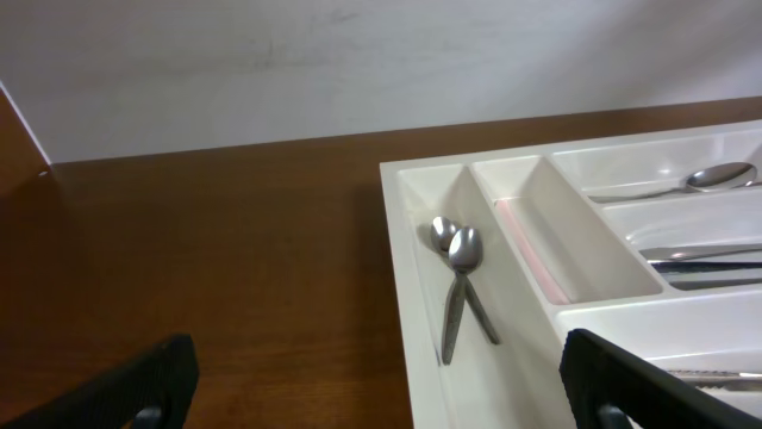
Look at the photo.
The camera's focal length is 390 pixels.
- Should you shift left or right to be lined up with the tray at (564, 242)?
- Right
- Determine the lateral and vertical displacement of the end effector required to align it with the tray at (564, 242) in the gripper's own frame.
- Right: 16.9 cm, down: 10.7 cm
